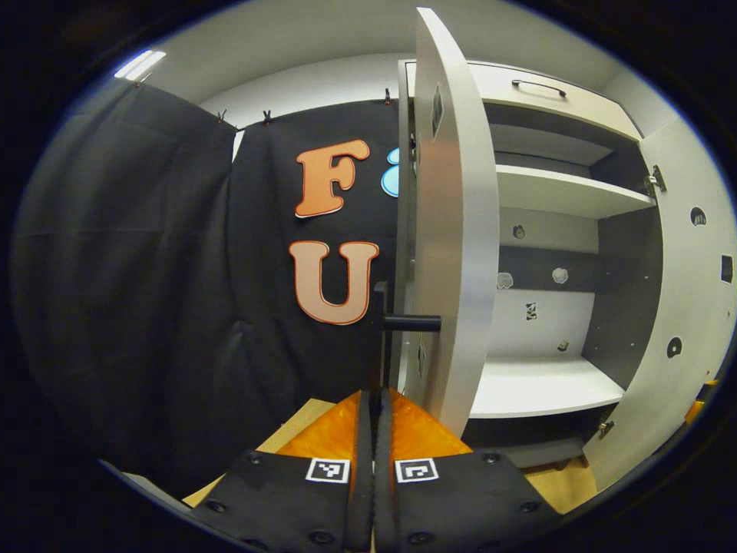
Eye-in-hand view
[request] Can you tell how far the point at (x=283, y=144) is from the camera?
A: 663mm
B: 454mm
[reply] A: 663mm
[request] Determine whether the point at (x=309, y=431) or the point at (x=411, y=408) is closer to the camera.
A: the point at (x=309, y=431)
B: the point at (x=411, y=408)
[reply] A: the point at (x=309, y=431)
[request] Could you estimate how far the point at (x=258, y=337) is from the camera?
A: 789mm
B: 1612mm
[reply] A: 789mm
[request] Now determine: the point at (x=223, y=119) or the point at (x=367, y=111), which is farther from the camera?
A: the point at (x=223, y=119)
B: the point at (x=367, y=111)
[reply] A: the point at (x=223, y=119)
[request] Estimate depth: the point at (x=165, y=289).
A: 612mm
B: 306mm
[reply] A: 612mm
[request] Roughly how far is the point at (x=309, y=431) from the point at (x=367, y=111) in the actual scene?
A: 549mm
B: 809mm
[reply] B: 809mm
